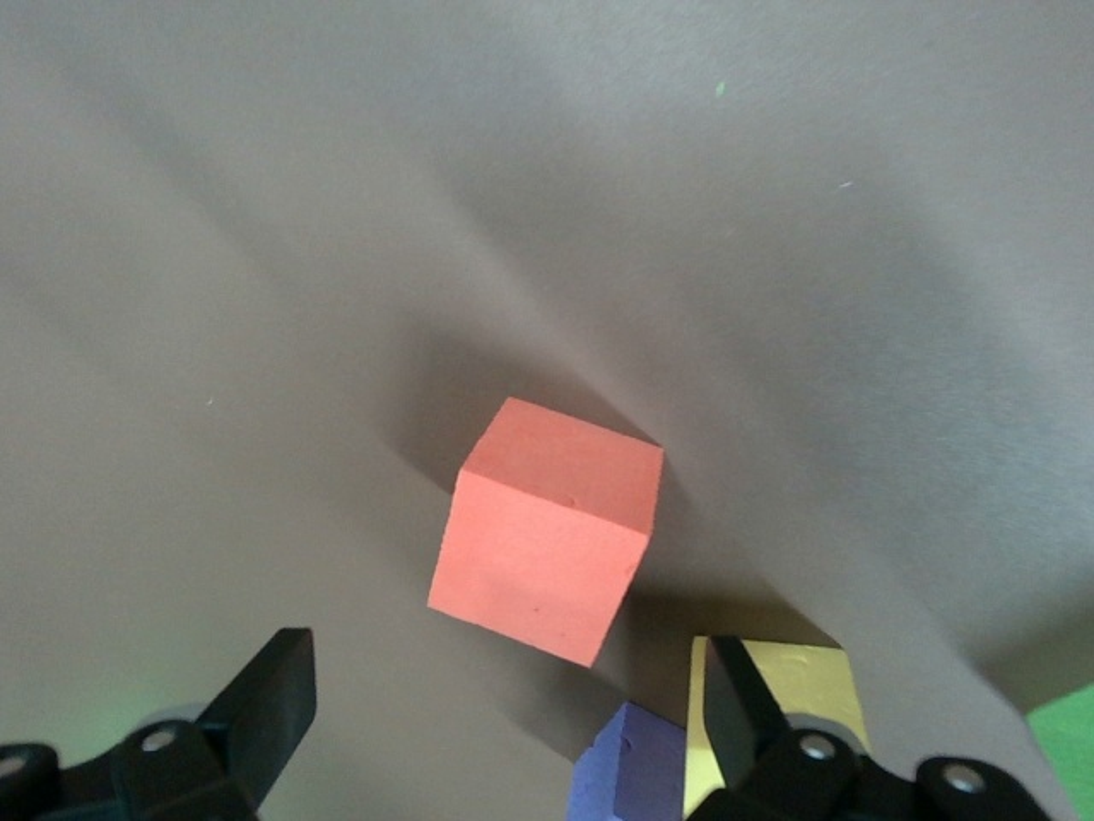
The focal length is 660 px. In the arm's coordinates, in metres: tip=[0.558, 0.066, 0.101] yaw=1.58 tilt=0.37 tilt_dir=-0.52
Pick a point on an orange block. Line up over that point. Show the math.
Orange block: at (549, 529)
Where the gripper would land: (550, 551)
Error right in the picture ≈ 0.000 m
Error up in the picture ≈ 0.008 m
Picture right, in the arm's axes = (cos(yaw), sin(yaw)) = (cos(1.58), sin(1.58)) = (-0.009, 1.000)
Picture up, in the arm's axes = (-sin(yaw), cos(yaw)) = (-1.000, -0.009)
Move = error right * picture right + error up * picture up = 0.000 * (-0.009, 1.000) + 0.008 * (-1.000, -0.009) = (-0.008, 0.000) m
Goal = tip + move = (0.558, 0.066) + (-0.008, 0.000) = (0.550, 0.066) m
Distance to move = sqrt((-0.008)^2 + 0.000^2) = 0.008 m
Lined up already (within 0.02 m)? 0.008 < 0.02, so yes
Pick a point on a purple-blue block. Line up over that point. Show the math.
Purple-blue block: at (628, 777)
Where the gripper would land: (550, 551)
Error right in the picture ≈ 0.026 m
Error up in the picture ≈ -0.126 m
Picture right, in the arm's axes = (cos(yaw), sin(yaw)) = (cos(1.58), sin(1.58)) = (-0.009, 1.000)
Picture up, in the arm's axes = (-sin(yaw), cos(yaw)) = (-1.000, -0.009)
Move = error right * picture right + error up * picture up = 0.026 * (-0.009, 1.000) + (-0.126) * (-1.000, -0.009) = (0.126, 0.027) m
Goal = tip + move = (0.558, 0.066) + (0.126, 0.027) = (0.684, 0.093) m
Distance to move = sqrt(0.126^2 + 0.027^2) = 0.129 m
Lined up already (within 0.02 m)? 0.129 >= 0.02, so no
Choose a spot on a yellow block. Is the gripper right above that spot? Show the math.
Yellow block: at (811, 679)
Where the gripper would land: (550, 551)
Error right in the picture ≈ 0.095 m
Error up in the picture ≈ -0.079 m
Picture right, in the arm's axes = (cos(yaw), sin(yaw)) = (cos(1.58), sin(1.58)) = (-0.009, 1.000)
Picture up, in the arm's axes = (-sin(yaw), cos(yaw)) = (-1.000, -0.009)
Move = error right * picture right + error up * picture up = 0.095 * (-0.009, 1.000) + (-0.079) * (-1.000, -0.009) = (0.078, 0.096) m
Goal = tip + move = (0.558, 0.066) + (0.078, 0.096) = (0.636, 0.162) m
Distance to move = sqrt(0.078^2 + 0.096^2) = 0.124 m
Lined up (within 0.02 m)? 0.124 >= 0.02, so no
